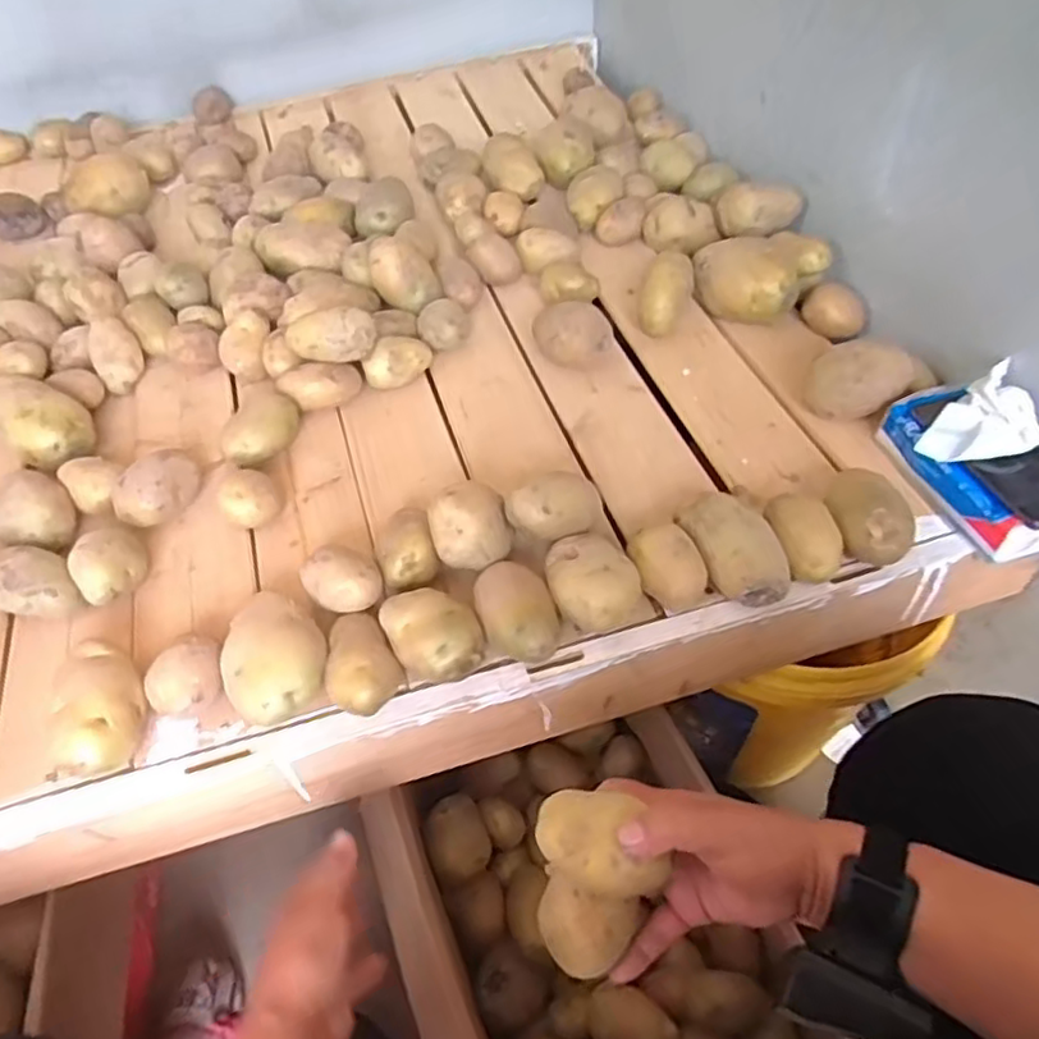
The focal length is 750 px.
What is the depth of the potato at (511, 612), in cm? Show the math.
Opposite edges: (516, 562), (517, 661)
Physical size ≈ 7.2 cm
Size in the image = √((517 - 516)² + (661 - 562)²) = 99 px
Distance = focal length × physical size / size in the image = 750 × 7.2 / 99 = 54.5 cm
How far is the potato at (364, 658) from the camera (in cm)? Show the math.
Opposite edges: (364, 613), (364, 716)
Physical size ≈ 7.4 cm
Size in the image = 716 - 613 = 103 px
Distance = focal length × physical size / size in the image = 750 × 7.4 / 103 = 53.9 cm
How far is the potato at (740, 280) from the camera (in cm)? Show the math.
Opposite edges: (694, 280), (799, 280)
Physical size ≈ 10.8 cm
Size in the image = 799 - 694 = 105 px
Distance = focal length × physical size / size in the image = 750 × 10.8 / 105 = 77.1 cm
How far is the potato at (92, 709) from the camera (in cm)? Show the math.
Opposite edges: (94, 641), (94, 777)
Physical size ≈ 9.4 cm
Size in the image = 777 - 641 = 136 px
Distance = focal length × physical size / size in the image = 750 × 9.4 / 136 = 51.8 cm
